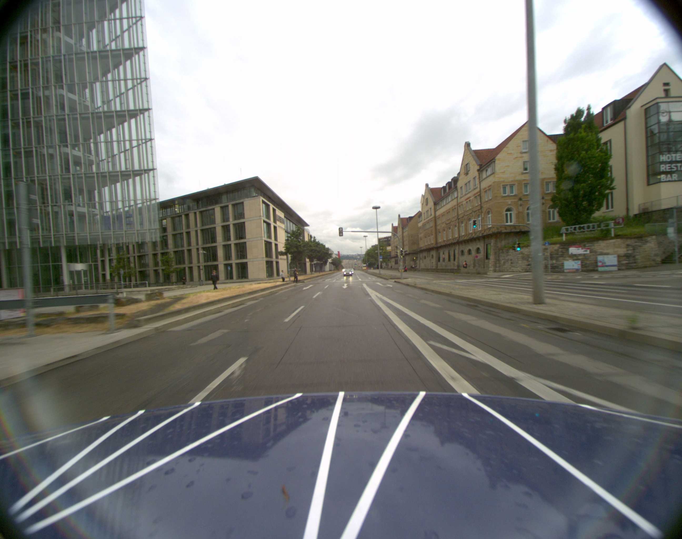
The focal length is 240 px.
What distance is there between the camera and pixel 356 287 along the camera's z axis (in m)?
19.1

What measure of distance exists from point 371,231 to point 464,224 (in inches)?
1048

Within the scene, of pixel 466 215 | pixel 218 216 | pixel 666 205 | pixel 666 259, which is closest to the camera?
pixel 666 259

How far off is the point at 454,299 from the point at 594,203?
86.4 ft

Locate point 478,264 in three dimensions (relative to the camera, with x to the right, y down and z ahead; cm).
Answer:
(2171, -116, 3811)

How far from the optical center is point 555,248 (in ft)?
78.7

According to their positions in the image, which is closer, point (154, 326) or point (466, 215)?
point (154, 326)

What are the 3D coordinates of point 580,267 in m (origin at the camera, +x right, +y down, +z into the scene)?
(22.25, -0.42, 22.42)

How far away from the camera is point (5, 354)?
16.6 ft

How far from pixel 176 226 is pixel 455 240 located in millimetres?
58540

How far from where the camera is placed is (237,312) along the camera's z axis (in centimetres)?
1003

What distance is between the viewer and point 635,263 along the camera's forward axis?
20418 mm

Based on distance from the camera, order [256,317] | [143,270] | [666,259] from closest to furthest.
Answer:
[256,317] → [666,259] → [143,270]

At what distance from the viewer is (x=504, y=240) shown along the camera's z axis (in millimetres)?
32967

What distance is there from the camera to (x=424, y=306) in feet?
31.4

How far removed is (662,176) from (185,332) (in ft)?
139

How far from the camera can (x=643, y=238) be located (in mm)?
20440

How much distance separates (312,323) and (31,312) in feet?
22.8

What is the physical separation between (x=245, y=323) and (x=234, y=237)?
41622 mm

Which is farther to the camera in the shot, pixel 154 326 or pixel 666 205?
pixel 666 205

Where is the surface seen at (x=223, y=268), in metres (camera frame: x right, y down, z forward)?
(-22.98, -0.69, 46.28)

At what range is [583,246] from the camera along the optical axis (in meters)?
22.5

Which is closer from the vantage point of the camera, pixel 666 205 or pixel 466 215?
pixel 666 205
